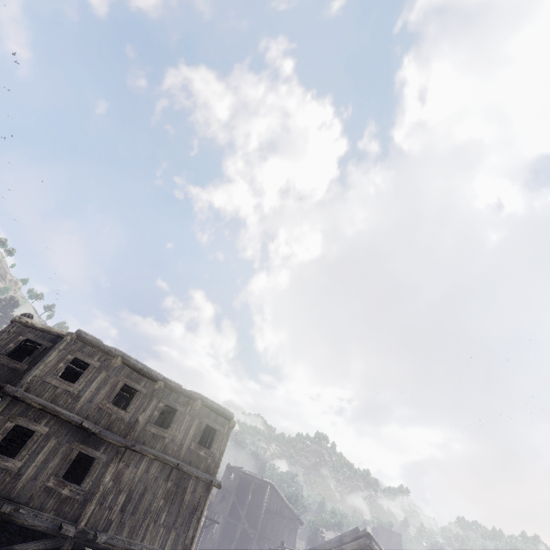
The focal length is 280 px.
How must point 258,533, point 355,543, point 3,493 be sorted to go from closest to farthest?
point 3,493 < point 355,543 < point 258,533

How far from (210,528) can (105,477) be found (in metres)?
41.3

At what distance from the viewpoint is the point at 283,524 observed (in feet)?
126

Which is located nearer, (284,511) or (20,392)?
(20,392)

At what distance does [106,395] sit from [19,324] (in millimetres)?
5515

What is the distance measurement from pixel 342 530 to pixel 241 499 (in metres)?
19.1

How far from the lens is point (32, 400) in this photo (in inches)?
405

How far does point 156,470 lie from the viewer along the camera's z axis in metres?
11.8

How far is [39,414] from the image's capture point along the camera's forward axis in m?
10.4

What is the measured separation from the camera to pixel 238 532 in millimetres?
36219

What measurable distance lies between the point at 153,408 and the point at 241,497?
3840 centimetres

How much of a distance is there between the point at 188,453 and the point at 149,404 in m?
2.94

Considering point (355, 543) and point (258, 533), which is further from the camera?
point (258, 533)

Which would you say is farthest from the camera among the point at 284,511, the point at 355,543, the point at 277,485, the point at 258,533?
the point at 277,485

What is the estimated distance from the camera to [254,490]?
135ft

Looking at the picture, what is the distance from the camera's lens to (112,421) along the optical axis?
11.7 meters

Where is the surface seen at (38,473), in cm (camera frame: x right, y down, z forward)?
(-838, 704, 973)

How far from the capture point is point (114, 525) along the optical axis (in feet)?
34.0

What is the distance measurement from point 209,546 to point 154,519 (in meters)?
42.0

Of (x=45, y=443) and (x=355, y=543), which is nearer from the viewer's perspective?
(x=45, y=443)

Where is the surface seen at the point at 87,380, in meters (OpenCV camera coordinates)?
(-8.00, 4.49, 11.72)

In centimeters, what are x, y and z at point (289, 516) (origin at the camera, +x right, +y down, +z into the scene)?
(201, 3424, 3906)

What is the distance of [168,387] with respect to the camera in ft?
44.3
